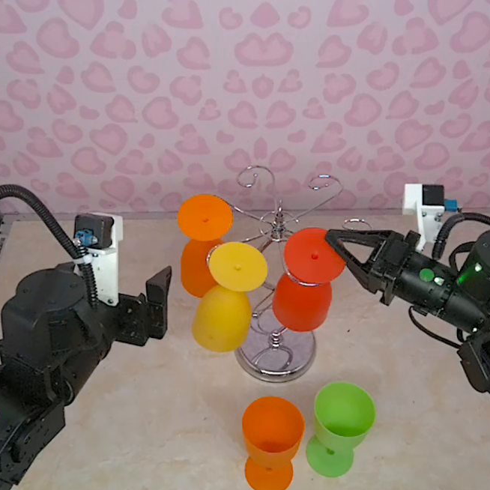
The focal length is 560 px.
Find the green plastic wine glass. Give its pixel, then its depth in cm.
(345, 411), 82.4 cm
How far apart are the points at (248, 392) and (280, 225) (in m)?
0.344
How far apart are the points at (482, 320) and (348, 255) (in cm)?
16.1
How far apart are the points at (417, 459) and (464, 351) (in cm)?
37.0
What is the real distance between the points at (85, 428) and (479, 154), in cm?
92.8
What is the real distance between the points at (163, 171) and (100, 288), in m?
0.648
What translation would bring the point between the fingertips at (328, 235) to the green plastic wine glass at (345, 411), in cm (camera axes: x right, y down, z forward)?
4.8, 25.2, 13.8
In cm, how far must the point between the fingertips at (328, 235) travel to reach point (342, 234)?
1.7
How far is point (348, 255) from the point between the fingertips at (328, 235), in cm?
3.9
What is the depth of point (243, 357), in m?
0.985
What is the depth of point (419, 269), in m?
0.623
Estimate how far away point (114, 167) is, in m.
1.170
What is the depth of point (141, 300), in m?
0.572
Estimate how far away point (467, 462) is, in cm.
88.7
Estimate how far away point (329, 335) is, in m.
1.034
